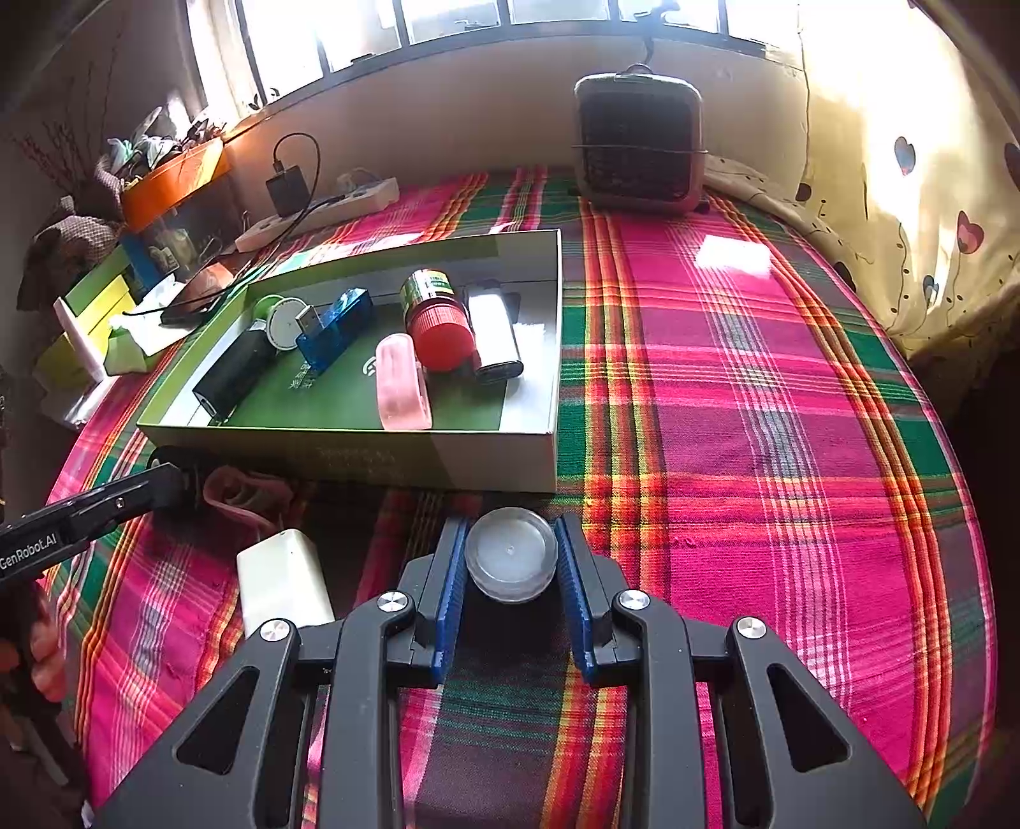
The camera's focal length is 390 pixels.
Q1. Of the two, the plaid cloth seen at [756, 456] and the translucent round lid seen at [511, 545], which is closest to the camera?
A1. translucent round lid

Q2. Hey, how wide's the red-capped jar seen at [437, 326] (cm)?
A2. 2.8

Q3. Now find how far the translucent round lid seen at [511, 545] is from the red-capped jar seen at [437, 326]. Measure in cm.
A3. 10.2

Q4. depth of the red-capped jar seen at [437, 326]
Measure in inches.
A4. 6.6

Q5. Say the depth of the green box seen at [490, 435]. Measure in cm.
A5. 11.8

